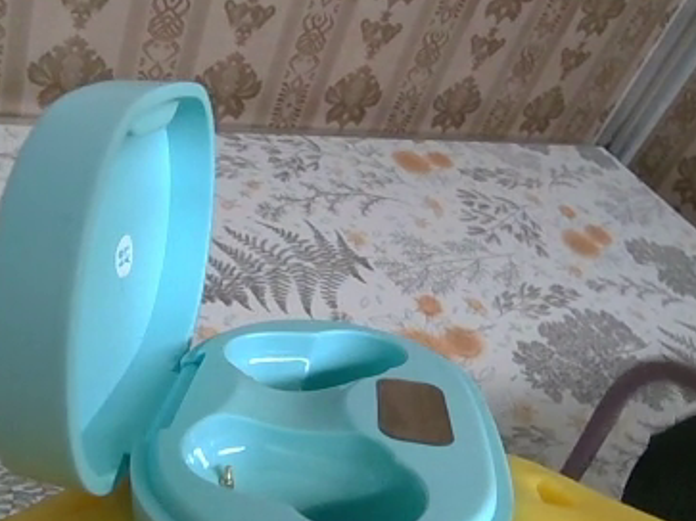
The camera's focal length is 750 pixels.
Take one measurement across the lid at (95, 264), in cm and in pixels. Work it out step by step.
Actual size: about 3.8 cm
Edge pixels: (63, 484), (122, 80)
Apparent size = sqrt((122 - 63)^2 + (484 - 80)^2) = 408 px
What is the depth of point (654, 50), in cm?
91.7
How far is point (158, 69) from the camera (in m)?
0.645
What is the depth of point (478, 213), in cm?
70.4
